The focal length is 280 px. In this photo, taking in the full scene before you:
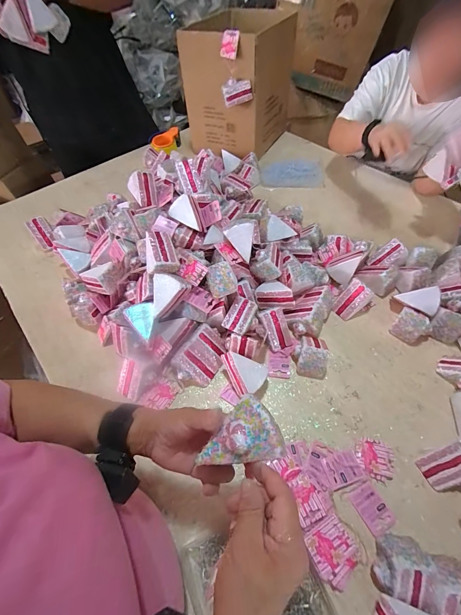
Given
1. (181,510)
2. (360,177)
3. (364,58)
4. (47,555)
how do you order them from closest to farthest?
(47,555) < (181,510) < (360,177) < (364,58)

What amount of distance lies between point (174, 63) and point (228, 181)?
191.9 centimetres

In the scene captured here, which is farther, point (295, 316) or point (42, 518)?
point (295, 316)

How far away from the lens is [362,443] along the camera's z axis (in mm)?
496

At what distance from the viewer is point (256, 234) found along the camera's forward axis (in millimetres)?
709

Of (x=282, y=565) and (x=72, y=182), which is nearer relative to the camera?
(x=282, y=565)

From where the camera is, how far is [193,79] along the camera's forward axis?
105.6cm

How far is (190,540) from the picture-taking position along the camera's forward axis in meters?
0.44

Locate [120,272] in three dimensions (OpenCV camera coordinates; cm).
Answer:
(-25.8, -8.1, 64.8)

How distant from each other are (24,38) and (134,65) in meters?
1.61

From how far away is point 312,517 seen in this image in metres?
0.43

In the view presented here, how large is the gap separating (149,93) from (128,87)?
1.39 meters

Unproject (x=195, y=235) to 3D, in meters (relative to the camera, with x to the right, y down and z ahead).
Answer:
(-0.080, -0.166, 0.638)

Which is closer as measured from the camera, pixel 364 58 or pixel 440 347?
pixel 440 347

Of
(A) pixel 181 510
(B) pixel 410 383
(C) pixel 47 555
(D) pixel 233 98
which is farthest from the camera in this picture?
(D) pixel 233 98

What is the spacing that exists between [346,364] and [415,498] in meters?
0.24

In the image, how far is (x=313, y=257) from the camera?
754 mm

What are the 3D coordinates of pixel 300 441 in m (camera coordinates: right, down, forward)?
(0.128, 0.245, 0.507)

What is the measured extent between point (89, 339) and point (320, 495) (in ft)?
1.92

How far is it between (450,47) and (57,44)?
3.831 feet

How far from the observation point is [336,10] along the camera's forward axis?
5.699ft

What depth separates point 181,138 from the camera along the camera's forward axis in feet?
3.91

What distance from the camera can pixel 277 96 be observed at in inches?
41.62
